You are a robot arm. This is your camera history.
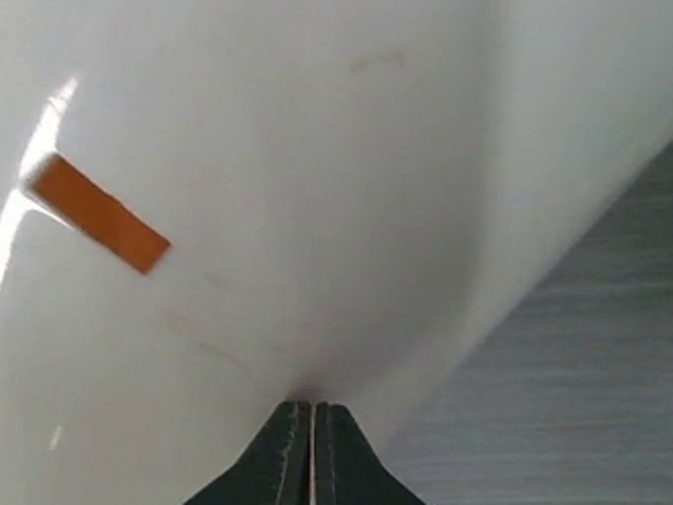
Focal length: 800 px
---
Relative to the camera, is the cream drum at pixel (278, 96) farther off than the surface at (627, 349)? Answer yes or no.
no
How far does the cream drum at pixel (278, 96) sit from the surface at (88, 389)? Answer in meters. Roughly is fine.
approx. 0.06 m
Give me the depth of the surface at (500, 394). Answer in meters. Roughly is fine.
approx. 0.34 m
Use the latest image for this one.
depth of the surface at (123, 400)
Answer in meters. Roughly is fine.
approx. 0.14 m
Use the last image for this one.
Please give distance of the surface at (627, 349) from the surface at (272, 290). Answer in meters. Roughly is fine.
approx. 0.24 m
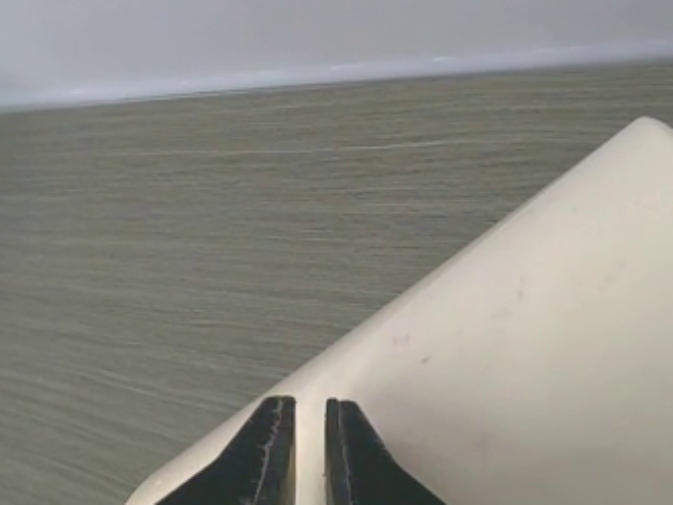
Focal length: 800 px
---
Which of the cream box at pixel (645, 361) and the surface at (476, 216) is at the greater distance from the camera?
the surface at (476, 216)
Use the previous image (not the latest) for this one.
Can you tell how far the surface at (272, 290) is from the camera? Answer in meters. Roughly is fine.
approx. 0.14 m
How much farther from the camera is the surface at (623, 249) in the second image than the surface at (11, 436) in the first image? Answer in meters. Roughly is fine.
0.03 m
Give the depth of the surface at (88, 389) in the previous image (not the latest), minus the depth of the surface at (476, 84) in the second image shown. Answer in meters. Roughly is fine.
-0.31 m
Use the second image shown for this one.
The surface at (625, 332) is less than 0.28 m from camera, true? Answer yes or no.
yes
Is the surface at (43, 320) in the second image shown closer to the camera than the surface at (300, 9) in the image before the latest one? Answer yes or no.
no
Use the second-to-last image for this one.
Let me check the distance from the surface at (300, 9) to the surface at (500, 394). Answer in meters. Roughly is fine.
approx. 0.25 m
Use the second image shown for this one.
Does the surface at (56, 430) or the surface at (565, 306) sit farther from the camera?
the surface at (56, 430)
